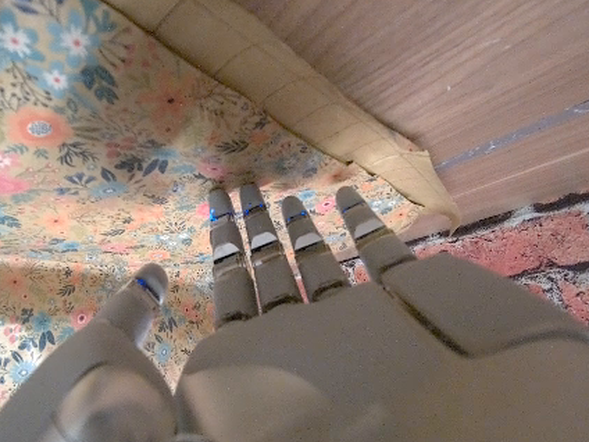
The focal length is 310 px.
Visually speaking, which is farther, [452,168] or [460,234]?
[460,234]

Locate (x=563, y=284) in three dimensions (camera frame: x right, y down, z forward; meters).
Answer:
(0.301, 0.068, 0.425)

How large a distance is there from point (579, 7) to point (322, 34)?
9.7cm

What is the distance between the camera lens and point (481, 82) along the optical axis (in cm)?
16.4

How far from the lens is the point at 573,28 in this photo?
0.148 meters

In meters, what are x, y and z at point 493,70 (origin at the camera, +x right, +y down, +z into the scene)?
(0.085, -0.061, 0.158)

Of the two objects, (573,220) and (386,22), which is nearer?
(386,22)

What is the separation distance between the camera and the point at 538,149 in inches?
10.46

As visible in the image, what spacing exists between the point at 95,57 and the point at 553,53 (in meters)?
0.184

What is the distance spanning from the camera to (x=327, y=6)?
10.0cm

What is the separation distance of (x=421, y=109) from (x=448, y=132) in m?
0.040

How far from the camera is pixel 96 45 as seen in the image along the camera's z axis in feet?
0.254

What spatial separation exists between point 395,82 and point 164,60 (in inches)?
3.88

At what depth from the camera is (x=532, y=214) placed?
447 mm

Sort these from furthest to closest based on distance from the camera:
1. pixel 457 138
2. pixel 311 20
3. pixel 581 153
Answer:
1. pixel 581 153
2. pixel 457 138
3. pixel 311 20

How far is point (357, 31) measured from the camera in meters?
0.113

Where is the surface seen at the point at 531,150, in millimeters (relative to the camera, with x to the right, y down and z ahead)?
(167, -46, 265)

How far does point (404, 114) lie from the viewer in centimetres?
17.2

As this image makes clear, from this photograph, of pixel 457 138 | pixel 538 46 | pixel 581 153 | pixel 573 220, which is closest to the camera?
pixel 538 46

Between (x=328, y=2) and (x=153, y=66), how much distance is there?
0.184 feet

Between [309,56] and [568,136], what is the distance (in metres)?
0.227

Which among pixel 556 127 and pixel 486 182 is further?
pixel 486 182

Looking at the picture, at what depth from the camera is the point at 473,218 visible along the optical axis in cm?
45.1
